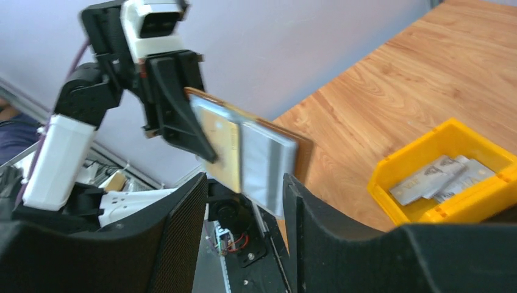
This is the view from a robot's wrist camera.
Would the gripper still be short of the tan credit card located at (221, 129) after advancing 5.6 centimetres in the direction it points? Reply YES or NO.
YES.

The yellow tray located at (453, 140): nearer than 60 centimetres to the end effector's fingertips? Reply YES or NO.
YES.

Looking at this frame, should the TCP go left to align with the tan credit card located at (221, 129)? Reply YES or NO.
YES.

